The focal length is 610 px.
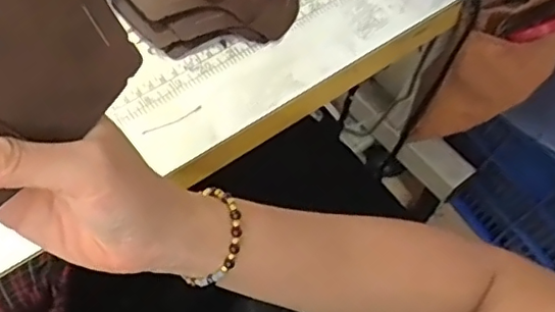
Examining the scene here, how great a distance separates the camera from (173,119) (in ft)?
1.338

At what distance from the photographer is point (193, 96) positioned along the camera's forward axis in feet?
1.375

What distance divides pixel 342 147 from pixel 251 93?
0.814 feet

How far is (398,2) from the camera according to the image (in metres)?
0.474

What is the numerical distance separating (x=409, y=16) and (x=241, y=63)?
131mm

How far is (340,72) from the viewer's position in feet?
1.470

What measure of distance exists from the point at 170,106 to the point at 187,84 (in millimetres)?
23

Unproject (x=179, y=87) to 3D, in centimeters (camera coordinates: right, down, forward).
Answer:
(-7.1, -4.8, 42.2)

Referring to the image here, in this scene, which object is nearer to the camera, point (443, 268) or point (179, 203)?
point (179, 203)

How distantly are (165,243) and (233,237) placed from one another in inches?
1.41

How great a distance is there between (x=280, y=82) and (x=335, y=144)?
0.233 metres

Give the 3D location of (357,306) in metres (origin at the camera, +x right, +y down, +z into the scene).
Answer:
(0.043, 0.084, 0.354)

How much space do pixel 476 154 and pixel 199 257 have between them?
2.842ft

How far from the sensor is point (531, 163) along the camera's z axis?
1037 millimetres

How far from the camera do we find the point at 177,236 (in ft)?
0.877

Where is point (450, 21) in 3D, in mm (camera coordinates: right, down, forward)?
(129, -103, 493)

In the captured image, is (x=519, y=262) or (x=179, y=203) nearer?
(x=179, y=203)

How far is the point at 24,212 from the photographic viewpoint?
24.9 centimetres

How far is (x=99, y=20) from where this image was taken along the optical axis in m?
0.238

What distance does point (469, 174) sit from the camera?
1096mm
